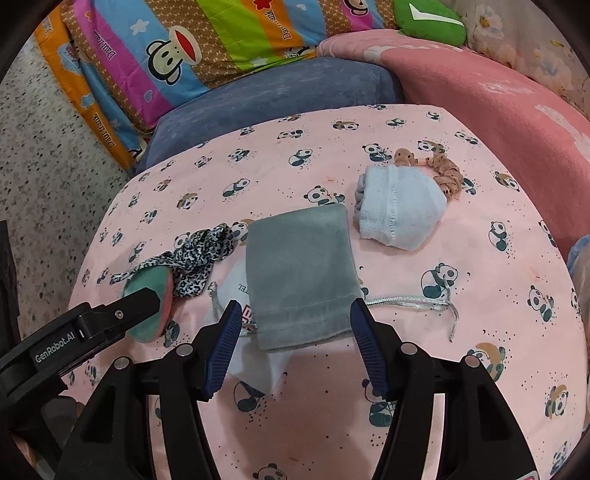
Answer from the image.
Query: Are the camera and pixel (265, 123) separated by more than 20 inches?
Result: no
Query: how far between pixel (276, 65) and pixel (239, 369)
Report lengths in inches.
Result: 37.4 inches
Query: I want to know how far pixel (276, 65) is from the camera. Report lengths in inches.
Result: 26.4 inches
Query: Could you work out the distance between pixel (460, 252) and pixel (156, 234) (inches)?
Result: 12.3 inches
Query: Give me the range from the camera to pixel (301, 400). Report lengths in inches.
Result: 4.7 inches
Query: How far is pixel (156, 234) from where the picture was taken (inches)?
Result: 9.5 inches
